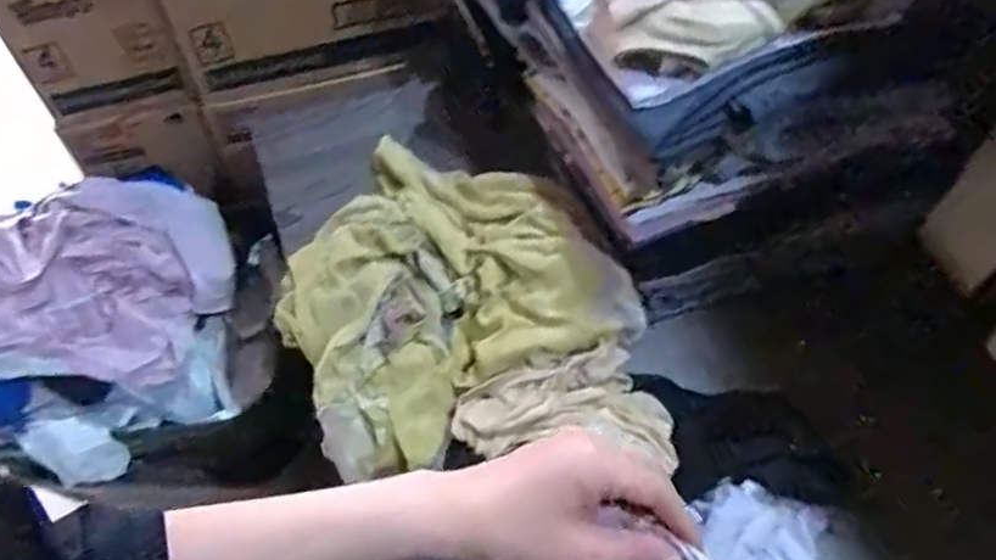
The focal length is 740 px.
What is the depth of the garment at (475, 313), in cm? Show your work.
Edge pixels: (328, 457), (618, 263)
Real size: about 35.3 cm
Size in the image = sqrt((618 - 328)^2 + (457 - 263)^2) = 349 px
Distance from the camera = focal length * real size / size in the image = 740 * 35.3 / 349 = 74.8 cm
